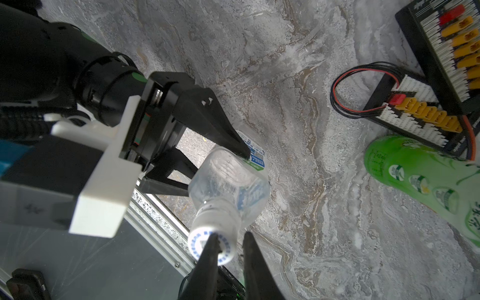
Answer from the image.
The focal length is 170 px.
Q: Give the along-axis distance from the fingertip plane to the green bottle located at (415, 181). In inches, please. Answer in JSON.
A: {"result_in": 3}
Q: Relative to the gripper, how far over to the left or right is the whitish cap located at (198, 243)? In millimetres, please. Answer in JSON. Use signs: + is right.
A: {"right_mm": -21}
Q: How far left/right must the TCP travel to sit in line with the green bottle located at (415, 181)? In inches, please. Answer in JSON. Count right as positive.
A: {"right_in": 8}
